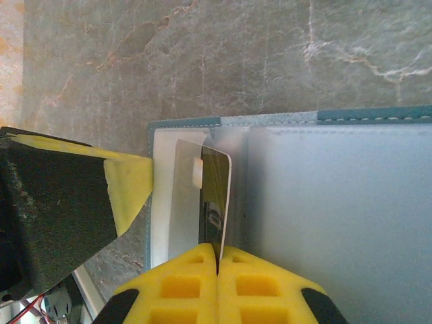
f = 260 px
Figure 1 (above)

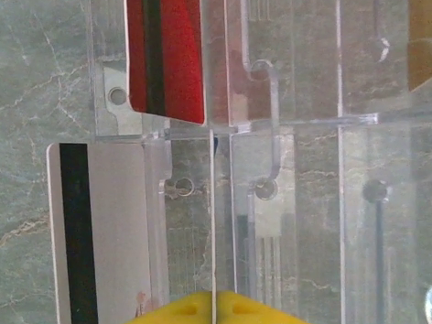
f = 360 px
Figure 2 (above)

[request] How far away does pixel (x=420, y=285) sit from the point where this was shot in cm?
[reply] Estimated at 17.2 cm.
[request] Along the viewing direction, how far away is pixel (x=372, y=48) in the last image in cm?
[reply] 16.5 cm from the camera.
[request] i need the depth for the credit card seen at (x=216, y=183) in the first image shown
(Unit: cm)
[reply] That's 10.1 cm.
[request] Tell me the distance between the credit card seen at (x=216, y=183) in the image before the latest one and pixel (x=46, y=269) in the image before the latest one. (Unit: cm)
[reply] About 7.2 cm, straight-line.
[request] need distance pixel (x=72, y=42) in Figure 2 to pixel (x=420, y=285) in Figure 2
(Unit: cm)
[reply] About 19.4 cm apart.
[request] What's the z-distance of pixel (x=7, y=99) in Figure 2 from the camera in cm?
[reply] It's about 14.4 cm away.
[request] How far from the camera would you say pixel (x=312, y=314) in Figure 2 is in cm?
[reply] 16.4 cm from the camera.
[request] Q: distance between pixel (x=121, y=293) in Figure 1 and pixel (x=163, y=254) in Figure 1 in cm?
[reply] Close to 8.2 cm.
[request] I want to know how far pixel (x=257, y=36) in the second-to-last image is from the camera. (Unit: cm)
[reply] Somewhere near 9.7 cm.
